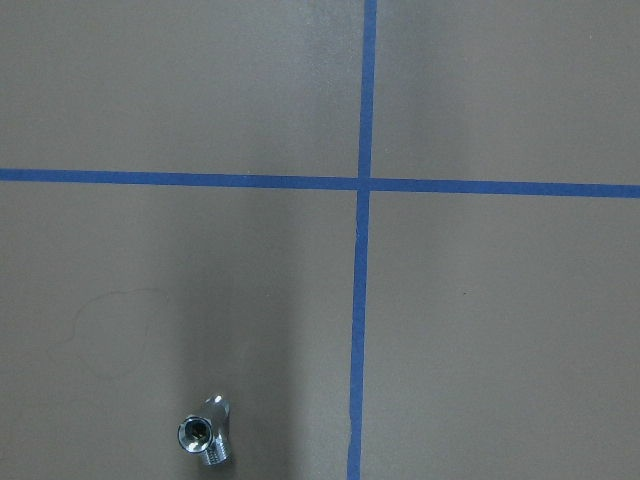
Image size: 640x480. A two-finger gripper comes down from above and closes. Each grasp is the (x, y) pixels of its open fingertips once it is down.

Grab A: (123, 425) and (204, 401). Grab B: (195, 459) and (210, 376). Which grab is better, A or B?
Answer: B

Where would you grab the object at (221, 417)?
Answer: [[183, 398], [232, 439]]

